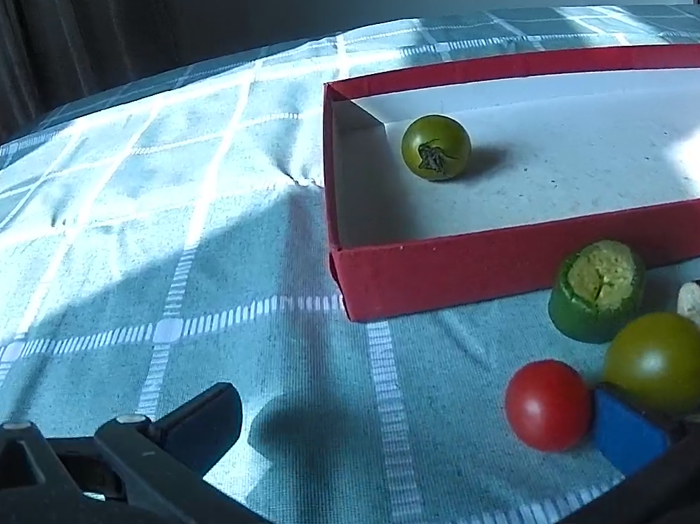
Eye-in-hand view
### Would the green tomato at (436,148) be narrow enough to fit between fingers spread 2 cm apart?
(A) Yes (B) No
B

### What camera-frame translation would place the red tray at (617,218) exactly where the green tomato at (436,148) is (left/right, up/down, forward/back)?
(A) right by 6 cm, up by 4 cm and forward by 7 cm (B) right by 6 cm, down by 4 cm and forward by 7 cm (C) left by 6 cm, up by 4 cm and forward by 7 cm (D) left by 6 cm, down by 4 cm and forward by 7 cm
C

